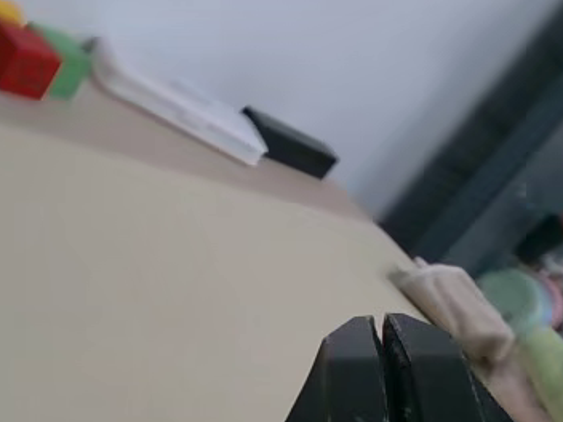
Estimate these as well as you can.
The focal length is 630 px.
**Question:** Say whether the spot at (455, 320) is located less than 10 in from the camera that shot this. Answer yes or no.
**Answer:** no

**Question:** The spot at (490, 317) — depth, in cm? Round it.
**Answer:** 70 cm

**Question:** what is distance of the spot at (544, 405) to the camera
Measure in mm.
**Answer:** 563 mm

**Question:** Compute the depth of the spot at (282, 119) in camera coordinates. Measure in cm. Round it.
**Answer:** 92 cm

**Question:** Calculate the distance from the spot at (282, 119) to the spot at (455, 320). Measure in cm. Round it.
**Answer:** 40 cm

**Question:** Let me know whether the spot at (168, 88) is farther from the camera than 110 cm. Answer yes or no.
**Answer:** no

